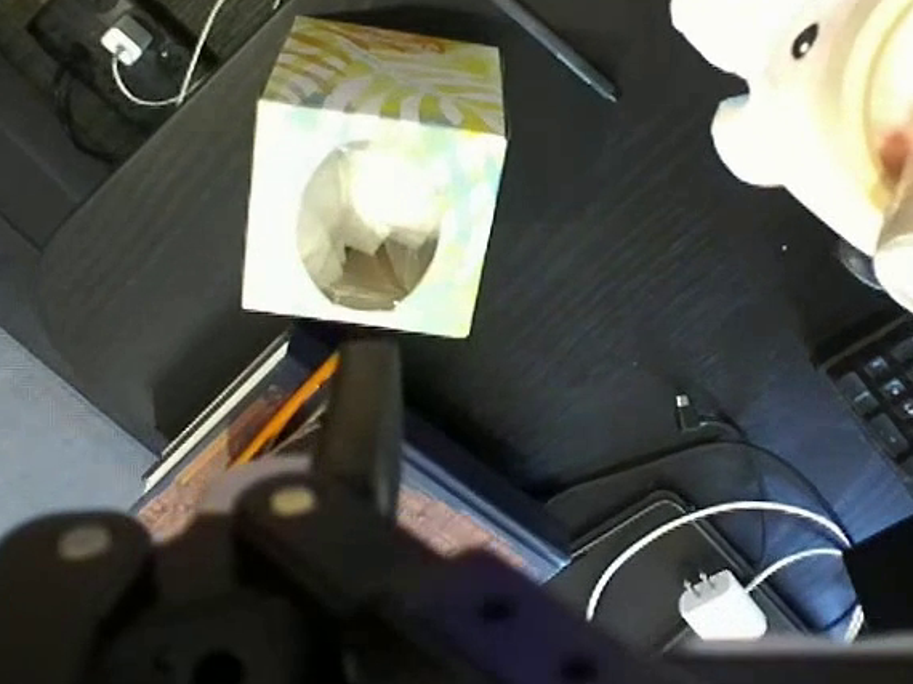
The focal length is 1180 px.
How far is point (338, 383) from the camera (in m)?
0.145
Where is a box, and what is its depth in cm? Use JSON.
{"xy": [378, 114], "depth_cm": 53.2}
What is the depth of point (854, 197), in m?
0.370
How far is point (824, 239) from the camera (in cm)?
71.6
